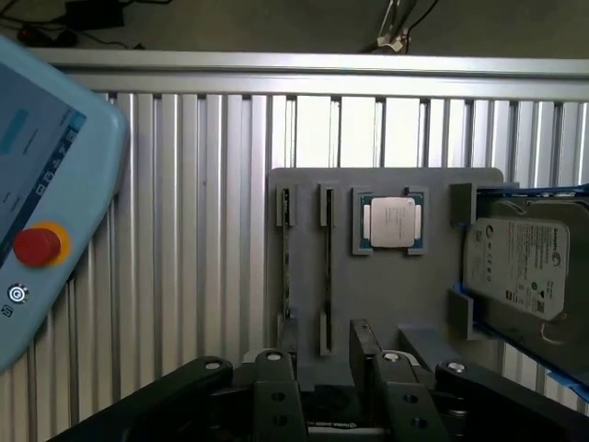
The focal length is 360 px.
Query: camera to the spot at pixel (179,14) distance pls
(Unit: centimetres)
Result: about 115.1 cm
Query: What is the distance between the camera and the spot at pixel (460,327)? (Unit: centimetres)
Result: about 30.0 cm
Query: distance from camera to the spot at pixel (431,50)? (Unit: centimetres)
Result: about 111.0 cm
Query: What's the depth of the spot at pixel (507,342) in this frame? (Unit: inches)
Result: about 10.1 in
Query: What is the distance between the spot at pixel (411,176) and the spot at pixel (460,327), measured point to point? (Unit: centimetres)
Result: about 13.4 cm
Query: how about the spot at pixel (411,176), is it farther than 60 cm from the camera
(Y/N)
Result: N
